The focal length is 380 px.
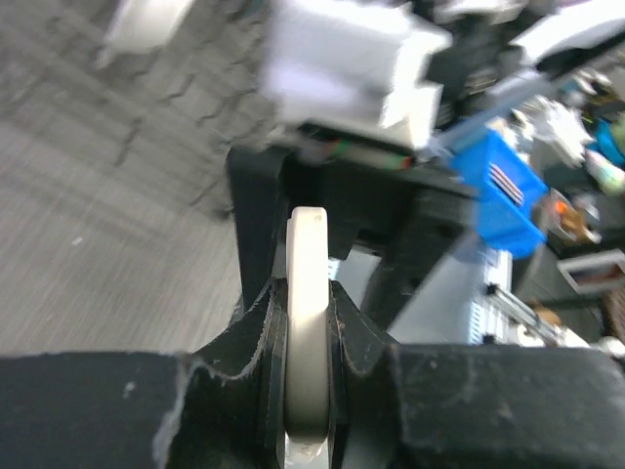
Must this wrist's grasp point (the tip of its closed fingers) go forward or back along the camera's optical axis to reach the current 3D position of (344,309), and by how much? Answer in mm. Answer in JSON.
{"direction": "back", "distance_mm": 44}

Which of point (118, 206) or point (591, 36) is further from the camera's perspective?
point (118, 206)

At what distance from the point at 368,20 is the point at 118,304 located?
403mm

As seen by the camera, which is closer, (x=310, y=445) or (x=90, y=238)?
(x=310, y=445)

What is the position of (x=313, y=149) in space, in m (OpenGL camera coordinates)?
(0.000, 0.035, -0.155)

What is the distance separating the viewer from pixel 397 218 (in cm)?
16.6

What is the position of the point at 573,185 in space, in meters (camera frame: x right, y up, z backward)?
(2.096, 0.414, -3.054)

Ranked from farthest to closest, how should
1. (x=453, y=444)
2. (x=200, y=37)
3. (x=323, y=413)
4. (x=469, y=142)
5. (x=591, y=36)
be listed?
(x=469, y=142) > (x=200, y=37) > (x=591, y=36) > (x=323, y=413) > (x=453, y=444)

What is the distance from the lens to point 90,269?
1.312 ft

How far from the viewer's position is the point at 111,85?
463mm

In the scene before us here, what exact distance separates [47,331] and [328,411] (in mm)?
375

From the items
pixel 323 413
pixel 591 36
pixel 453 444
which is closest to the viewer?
pixel 453 444

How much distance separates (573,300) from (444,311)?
2541mm

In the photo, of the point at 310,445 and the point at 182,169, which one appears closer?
the point at 310,445

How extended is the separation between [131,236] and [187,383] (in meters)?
0.445

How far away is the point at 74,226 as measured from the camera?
1.318 ft

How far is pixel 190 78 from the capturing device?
20.69 inches

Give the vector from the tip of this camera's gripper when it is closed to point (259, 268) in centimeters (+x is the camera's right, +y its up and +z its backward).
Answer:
(-2.1, 0.4, -2.6)

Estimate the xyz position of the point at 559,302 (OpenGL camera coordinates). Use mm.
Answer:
(1695, -454, -2620)

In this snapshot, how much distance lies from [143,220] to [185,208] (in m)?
0.053

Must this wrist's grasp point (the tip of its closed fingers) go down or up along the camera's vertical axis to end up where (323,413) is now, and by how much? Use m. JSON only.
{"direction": "down", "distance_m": 0.027}

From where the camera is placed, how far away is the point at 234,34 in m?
0.587

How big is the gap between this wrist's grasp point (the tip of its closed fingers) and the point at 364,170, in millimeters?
50

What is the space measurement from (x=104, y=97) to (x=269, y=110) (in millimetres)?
229

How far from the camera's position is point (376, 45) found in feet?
0.320

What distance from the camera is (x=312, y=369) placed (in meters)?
0.099

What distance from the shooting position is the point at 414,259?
0.521 ft
